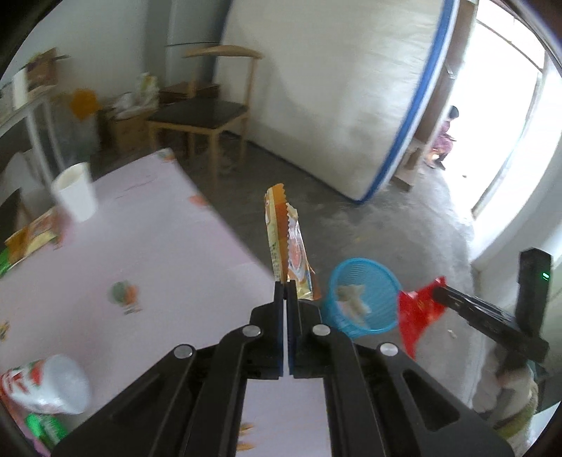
Query: camera-to-surface at [148, 173] minus camera-to-surface at [132, 197]?
Result: around 1.9 in
Query: What distance is the surface at [437, 135] from the camera at?
Result: around 67.1 in
Query: Roughly how far is the surface at [148, 173] from the surface at [367, 142] in the actual scene?
Result: around 42.7 in
Query: Work out how far the surface at [427, 166] is from the camera's viewpoint.
Result: around 89.4 in
